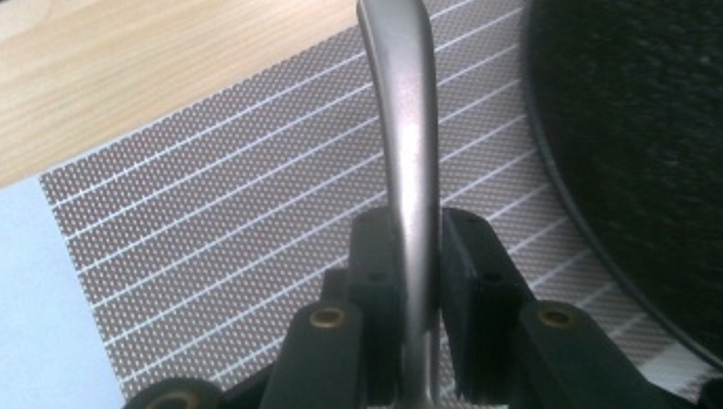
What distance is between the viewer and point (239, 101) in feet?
0.538

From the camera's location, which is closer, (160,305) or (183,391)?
(183,391)

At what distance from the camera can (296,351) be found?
0.064m

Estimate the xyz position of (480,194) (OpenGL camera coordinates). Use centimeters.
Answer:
(4.0, 0.3, -15.2)

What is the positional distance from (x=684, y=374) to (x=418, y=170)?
11.3 cm

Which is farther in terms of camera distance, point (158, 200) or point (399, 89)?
point (158, 200)

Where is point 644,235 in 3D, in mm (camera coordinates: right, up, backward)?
(82, -9, -129)

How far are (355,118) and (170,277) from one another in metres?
0.081

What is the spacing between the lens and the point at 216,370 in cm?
13.7

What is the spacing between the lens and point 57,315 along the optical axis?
0.469 feet

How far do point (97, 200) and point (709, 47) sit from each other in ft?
0.709

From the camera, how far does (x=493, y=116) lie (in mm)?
160

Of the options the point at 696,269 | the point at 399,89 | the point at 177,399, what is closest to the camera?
the point at 177,399

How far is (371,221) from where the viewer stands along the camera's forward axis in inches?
3.85

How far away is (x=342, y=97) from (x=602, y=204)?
0.092 m

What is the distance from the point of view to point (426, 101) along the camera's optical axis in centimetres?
9.7

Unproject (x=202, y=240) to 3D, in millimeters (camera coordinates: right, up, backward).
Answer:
(-52, -12, -149)

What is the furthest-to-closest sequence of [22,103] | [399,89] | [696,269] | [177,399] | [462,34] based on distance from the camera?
[22,103] > [462,34] > [696,269] > [399,89] > [177,399]

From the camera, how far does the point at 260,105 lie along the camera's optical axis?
0.535 ft

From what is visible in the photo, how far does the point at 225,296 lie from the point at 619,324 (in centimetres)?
12.4

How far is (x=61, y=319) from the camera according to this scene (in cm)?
14.3

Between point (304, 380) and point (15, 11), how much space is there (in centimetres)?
23.0

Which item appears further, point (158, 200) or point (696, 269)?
point (158, 200)
